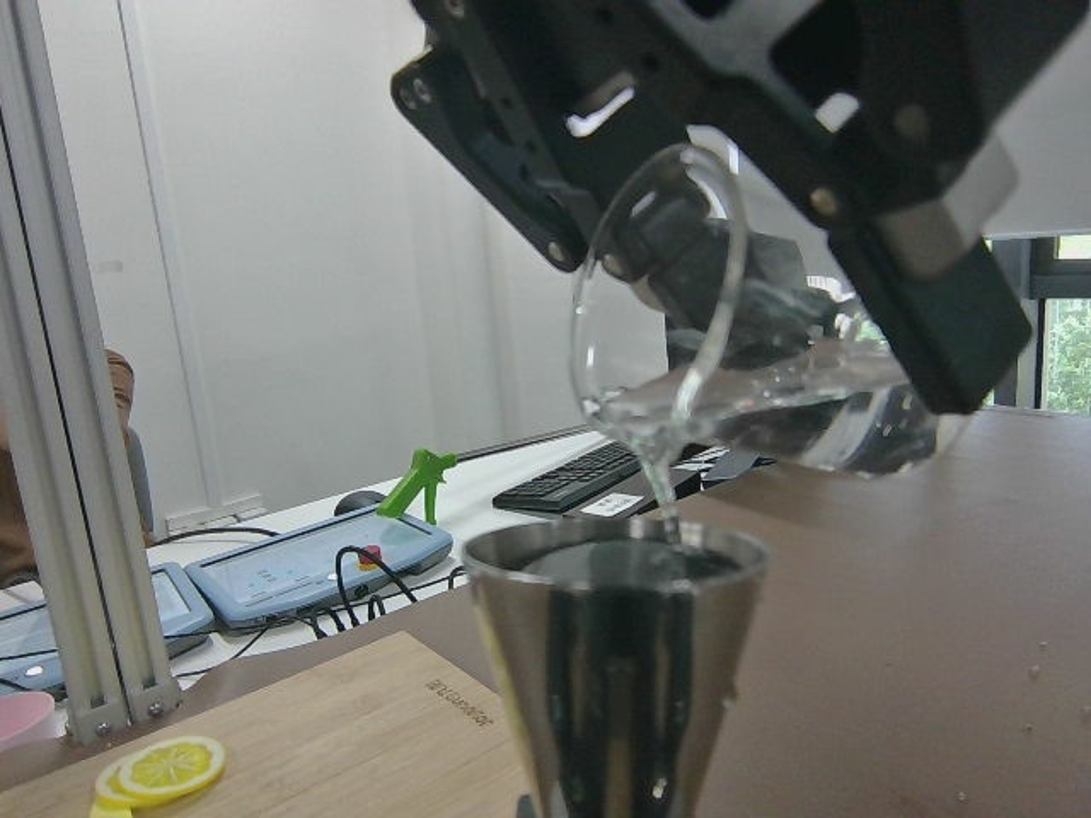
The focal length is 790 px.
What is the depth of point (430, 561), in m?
1.03
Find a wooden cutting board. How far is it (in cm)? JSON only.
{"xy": [384, 731], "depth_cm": 49.3}
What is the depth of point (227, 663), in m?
0.61
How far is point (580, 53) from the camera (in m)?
0.14
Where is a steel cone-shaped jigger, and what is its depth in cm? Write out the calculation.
Position in the image: (616, 629)
Edges: (495, 668), (735, 668)
Apparent size = 735 - 495 = 240 px
Actual size ~ 3.5 cm
Distance from the camera = focal length * actual size / apparent size = 790 * 3.5 / 240 = 11.5 cm
